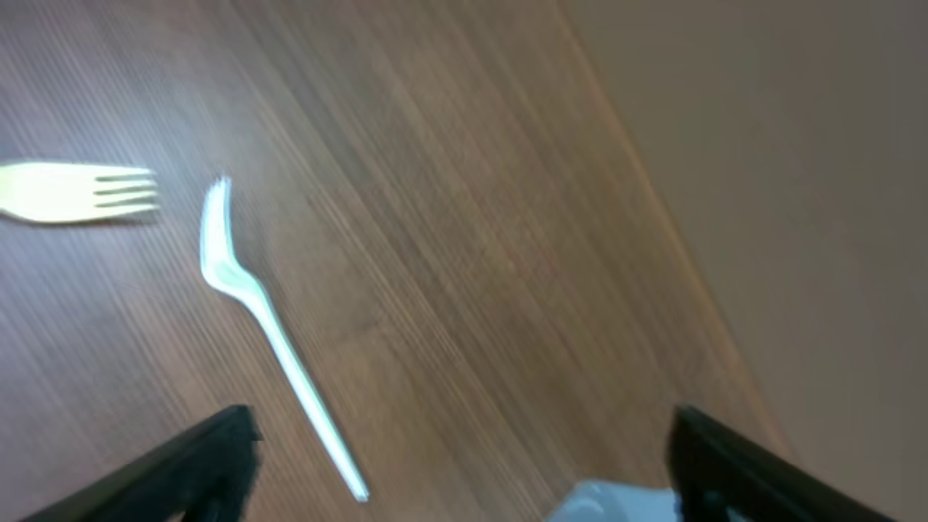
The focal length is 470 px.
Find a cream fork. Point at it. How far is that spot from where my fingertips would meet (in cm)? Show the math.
Where the fingertips would meet: pixel (460, 429), depth: about 9.5 cm
Cream fork: pixel (80, 192), depth: about 20.2 cm
Ahead = object depth - fingertip depth = 20.2 - 9.5 = 10.7 cm
Right of the fingertips: about -16.6 cm
Down from the fingertips: about -6.4 cm
Total distance = sqrt(ahead^2 + right^2 + down^2) = sqrt(10.7^2 + (-16.6)^2 + (-6.4)^2) = 20.8 cm
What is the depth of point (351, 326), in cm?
25.1
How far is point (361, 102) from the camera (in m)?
0.288
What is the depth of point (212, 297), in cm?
22.0
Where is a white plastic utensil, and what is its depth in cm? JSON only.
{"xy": [282, 350], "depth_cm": 22.9}
